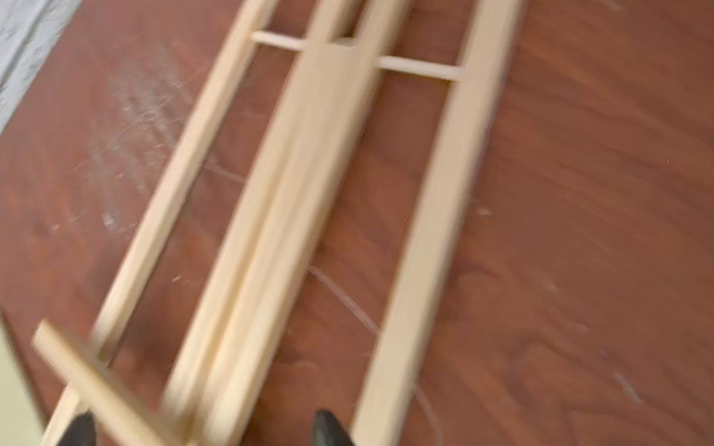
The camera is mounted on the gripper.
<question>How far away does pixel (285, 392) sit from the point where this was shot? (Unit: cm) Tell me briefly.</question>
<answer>Along the camera's viewing axis, pixel (285, 392) is 27.6 centimetres out.</answer>
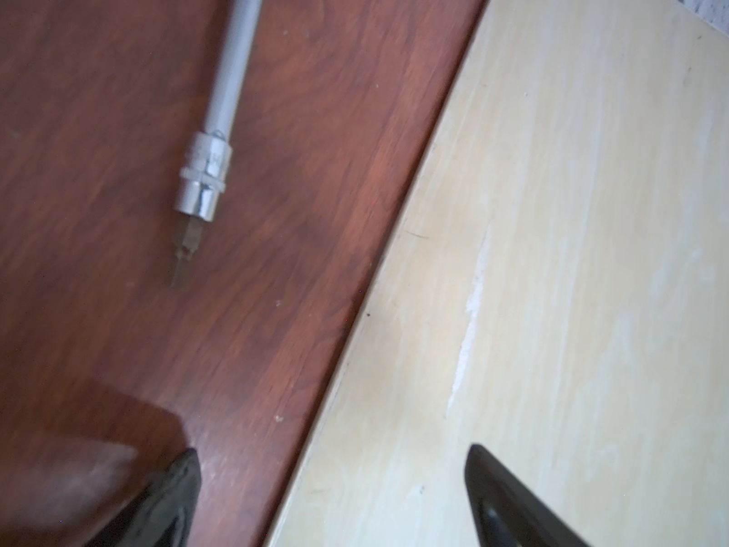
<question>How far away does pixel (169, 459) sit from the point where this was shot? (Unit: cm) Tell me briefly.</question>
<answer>Along the camera's viewing axis, pixel (169, 459) is 8.7 centimetres out.</answer>
